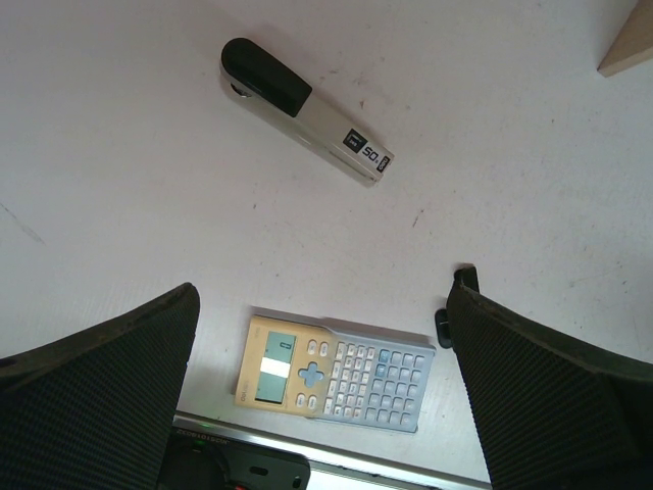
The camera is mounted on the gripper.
How far sideways must you move the gripper to be aligned with the calculator? -> 1.1 centimeters right.
How much lateral travel brings the tool tip in line with the stapler? -> 1.2 centimeters left.
How far is it, along the gripper's heading, from the fingertips to the calculator? -> 5.0 centimeters.
How far past the fingertips, in the pointing direction, is the stapler? -> 17.5 centimeters.
